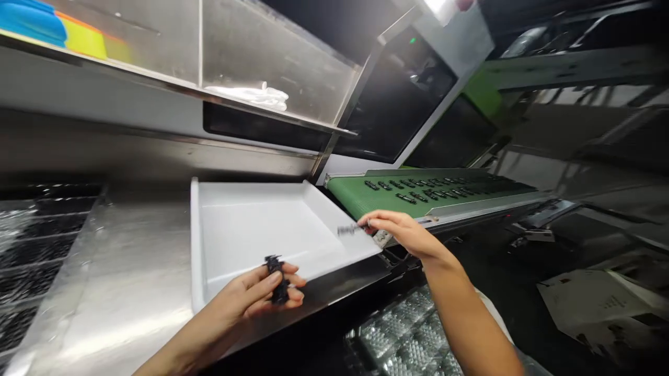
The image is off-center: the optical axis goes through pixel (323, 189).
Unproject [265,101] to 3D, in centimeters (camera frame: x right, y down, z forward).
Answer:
(-15.5, -31.1, 44.2)

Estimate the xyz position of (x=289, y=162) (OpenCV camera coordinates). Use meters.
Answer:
(-0.144, -0.149, 0.705)

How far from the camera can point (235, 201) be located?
548mm

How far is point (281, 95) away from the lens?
0.429 m

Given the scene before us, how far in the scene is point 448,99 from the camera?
0.871 metres

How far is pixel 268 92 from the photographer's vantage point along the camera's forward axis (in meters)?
0.424

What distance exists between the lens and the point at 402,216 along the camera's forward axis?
0.886ft

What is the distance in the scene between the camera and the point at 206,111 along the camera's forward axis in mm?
472

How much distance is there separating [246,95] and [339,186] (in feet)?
1.414

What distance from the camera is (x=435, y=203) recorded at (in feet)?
1.893

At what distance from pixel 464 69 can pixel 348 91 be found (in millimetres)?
621

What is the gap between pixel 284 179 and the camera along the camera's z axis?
28.93 inches

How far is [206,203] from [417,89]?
4.219 ft

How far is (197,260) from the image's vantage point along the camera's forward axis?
0.270m

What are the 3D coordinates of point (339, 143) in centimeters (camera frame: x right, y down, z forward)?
(11.9, -43.5, 118.9)

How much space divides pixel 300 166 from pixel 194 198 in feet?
1.392
